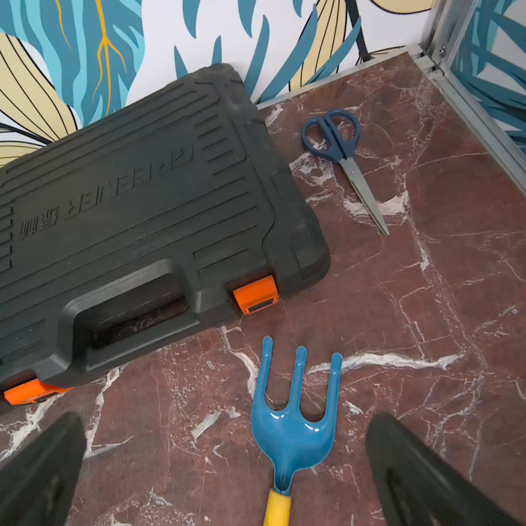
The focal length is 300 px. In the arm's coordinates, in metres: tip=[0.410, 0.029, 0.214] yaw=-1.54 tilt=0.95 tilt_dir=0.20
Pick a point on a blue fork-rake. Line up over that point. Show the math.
Blue fork-rake: pixel (296, 441)
Going straight down, the gripper lands at: (275, 423)
Gap right in the picture ≈ 0.018 m
Gap up in the picture ≈ -0.013 m
Picture right, in the arm's axes = (cos(yaw), sin(yaw)) = (cos(-1.54), sin(-1.54)) = (0.031, -1.000)
Picture up, in the arm's axes = (-sin(yaw), cos(yaw)) = (1.000, 0.031)
Move = gap right × picture right + gap up × picture up = 0.018 × (0.031, -1.000) + (-0.013) × (1.000, 0.031) = (-0.012, -0.018) m
Goal = tip + move = (0.410, 0.029) + (-0.012, -0.018) = (0.398, 0.011) m
Distance to move = √((-0.012)² + (-0.018)²) = 0.022 m
Already lined up (within 0.02 m)? 0.022 ≥ 0.02, so no
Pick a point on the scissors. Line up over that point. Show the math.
Scissors: pixel (340, 147)
Going straight down, the gripper lands at: (275, 423)
Gap right in the picture ≈ 0.097 m
Gap up in the picture ≈ 0.271 m
Picture right, in the arm's axes = (cos(yaw), sin(yaw)) = (cos(-1.54), sin(-1.54)) = (0.031, -1.000)
Picture up, in the arm's axes = (-sin(yaw), cos(yaw)) = (1.000, 0.031)
Move = gap right × picture right + gap up × picture up = 0.097 × (0.031, -1.000) + 0.271 × (1.000, 0.031) = (0.274, -0.089) m
Goal = tip + move = (0.410, 0.029) + (0.274, -0.089) = (0.684, -0.060) m
Distance to move = √(0.274² + (-0.089)²) = 0.288 m
Already lined up (within 0.02 m)? 0.288 ≥ 0.02, so no
